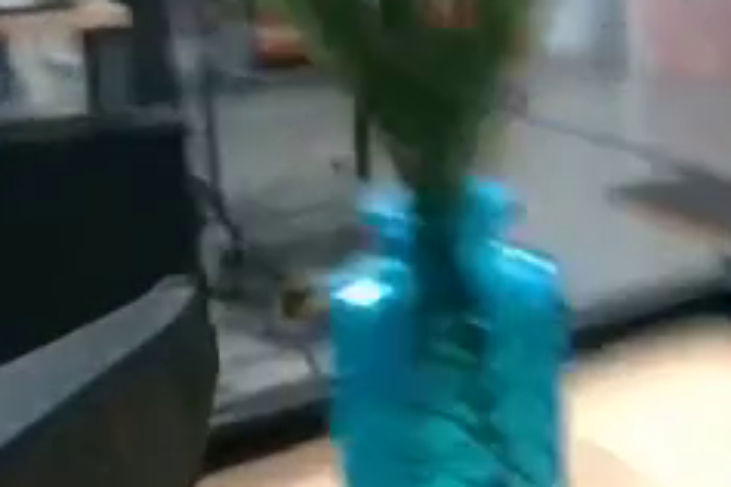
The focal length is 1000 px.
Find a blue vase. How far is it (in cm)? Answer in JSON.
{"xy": [448, 309], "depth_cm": 20.6}
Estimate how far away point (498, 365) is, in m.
0.205
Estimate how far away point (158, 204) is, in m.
2.461
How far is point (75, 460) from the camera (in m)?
0.075
